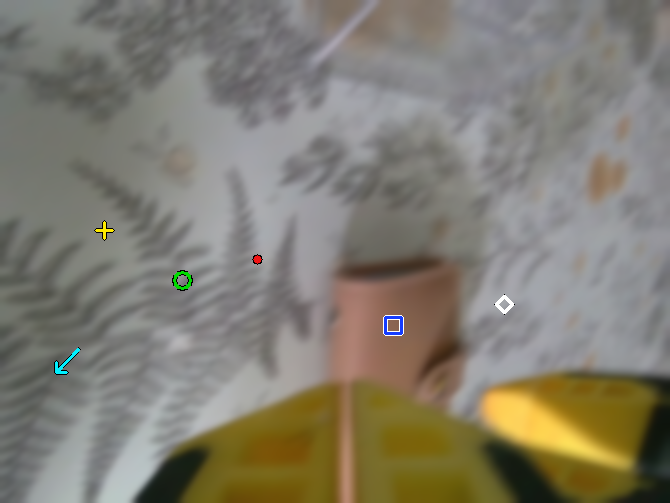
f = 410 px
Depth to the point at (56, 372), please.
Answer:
approximately 11.1 centimeters
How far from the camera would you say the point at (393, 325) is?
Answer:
approximately 15.6 centimeters
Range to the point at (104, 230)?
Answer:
approximately 11.3 centimeters
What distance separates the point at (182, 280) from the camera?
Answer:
approximately 12.9 centimeters
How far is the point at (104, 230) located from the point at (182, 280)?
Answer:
approximately 2.7 centimeters
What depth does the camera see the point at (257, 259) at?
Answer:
approximately 14.4 centimeters
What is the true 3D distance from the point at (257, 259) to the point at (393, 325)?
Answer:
approximately 5.7 centimeters
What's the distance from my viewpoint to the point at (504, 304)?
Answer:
approximately 25.3 centimeters
